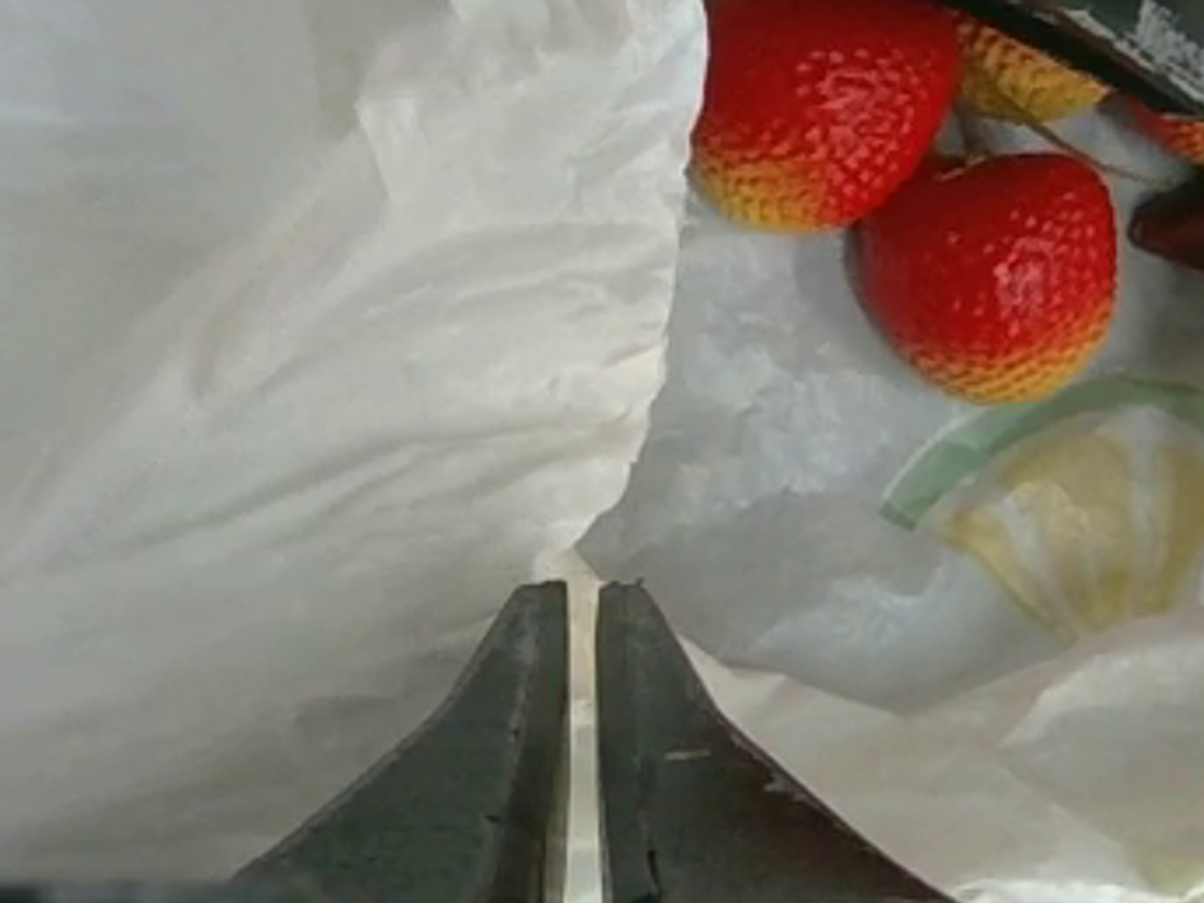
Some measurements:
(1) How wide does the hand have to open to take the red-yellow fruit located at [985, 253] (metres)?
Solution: Approximately 0.036 m.
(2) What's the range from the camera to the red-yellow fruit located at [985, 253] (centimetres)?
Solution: I'd say 21.2 cm.
